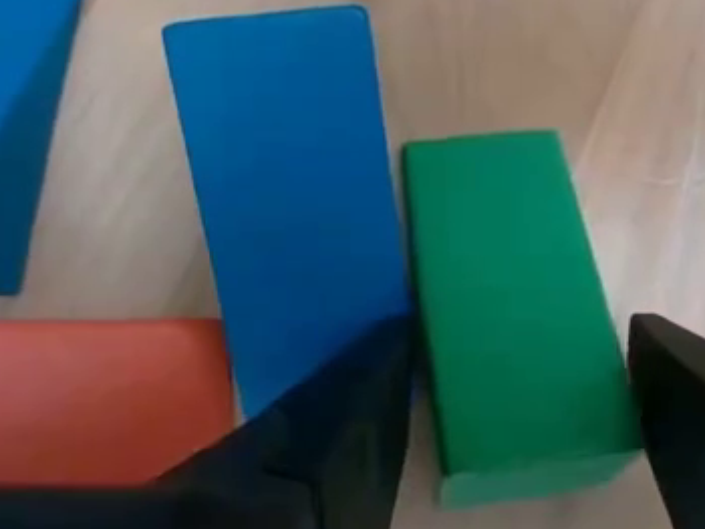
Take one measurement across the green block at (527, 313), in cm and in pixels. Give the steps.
Actual size ≈ 2.7 cm
Edge pixels: (425, 325), (605, 305)
Size in pixels = √((605 − 425)² + (325 − 305)²) = 181 px
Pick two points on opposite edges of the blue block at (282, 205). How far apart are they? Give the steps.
Actual size ≈ 2.5 cm
Edge pixels: (204, 221), (392, 184)
Size in pixels = √((392 − 204)² + (221 − 184)²) = 192 px
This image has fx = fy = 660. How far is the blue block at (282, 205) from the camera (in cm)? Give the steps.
Depth = focal length × actual size ÷ size in pixels = 660 × 2.5 ÷ 192 = 8.6 cm
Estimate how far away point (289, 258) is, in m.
0.09
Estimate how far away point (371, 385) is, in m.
0.08
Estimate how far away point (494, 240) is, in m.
0.10
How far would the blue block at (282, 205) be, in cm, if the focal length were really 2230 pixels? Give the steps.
Depth = focal length × actual size ÷ size in pixels = 2230 × 2.5 ÷ 192 = 29.0 cm
